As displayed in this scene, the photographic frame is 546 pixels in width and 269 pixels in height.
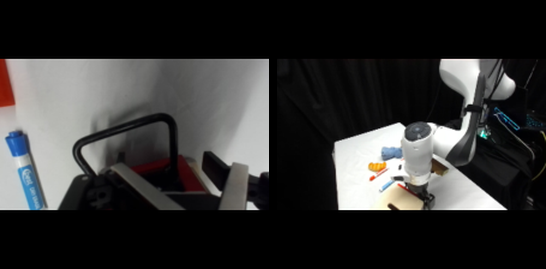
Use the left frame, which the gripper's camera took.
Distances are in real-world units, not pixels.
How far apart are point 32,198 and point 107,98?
0.554ft

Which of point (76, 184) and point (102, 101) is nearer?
point (76, 184)

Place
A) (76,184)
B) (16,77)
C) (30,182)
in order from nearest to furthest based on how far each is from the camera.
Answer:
(76,184) < (16,77) < (30,182)

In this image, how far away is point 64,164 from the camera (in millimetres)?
196

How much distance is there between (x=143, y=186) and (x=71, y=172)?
148mm

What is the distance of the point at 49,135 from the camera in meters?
0.185

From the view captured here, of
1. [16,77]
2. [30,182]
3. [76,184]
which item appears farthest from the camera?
[30,182]

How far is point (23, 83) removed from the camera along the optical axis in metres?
0.166

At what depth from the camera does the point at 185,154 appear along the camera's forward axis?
0.635 ft

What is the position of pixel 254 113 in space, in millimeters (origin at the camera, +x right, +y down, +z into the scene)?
(146, -28, 178)

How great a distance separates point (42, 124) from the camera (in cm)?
18.0

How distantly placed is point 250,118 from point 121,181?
0.181 meters

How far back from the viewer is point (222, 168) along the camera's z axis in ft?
0.371

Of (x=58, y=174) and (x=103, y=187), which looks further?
(x=58, y=174)

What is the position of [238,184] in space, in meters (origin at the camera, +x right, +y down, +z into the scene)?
(0.062, 0.029, 0.087)

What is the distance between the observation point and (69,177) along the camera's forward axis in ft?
0.664

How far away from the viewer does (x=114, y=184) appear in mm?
98

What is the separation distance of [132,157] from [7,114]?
16.2 centimetres

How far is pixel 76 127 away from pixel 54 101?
1.53 inches

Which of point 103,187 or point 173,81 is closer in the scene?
point 103,187

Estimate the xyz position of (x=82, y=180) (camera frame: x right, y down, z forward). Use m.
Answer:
(-0.036, 0.030, 0.098)

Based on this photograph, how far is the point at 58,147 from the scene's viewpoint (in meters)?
0.189

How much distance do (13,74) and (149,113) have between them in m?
0.160
